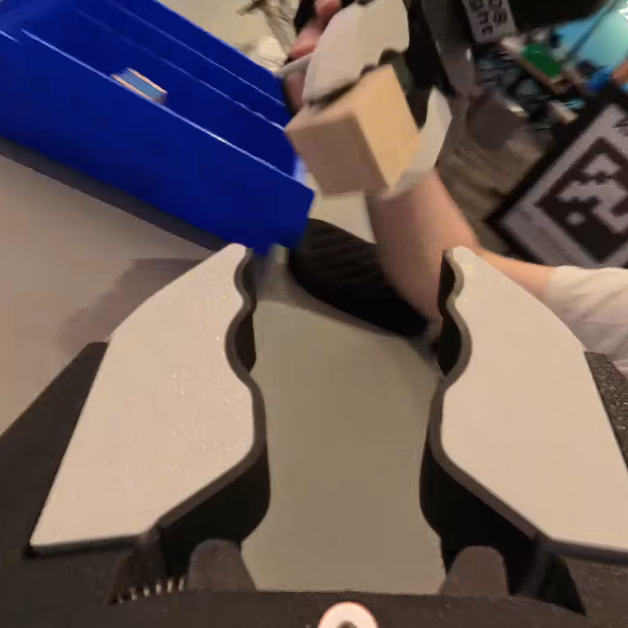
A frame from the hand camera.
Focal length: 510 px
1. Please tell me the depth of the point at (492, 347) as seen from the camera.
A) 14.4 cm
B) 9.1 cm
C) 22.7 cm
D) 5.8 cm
B)
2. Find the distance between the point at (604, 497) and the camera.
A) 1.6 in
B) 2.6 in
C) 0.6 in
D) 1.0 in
B)
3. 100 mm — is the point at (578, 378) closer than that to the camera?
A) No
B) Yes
B)
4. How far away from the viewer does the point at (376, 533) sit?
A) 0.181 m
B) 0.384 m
B)
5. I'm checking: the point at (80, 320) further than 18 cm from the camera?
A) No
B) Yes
B)
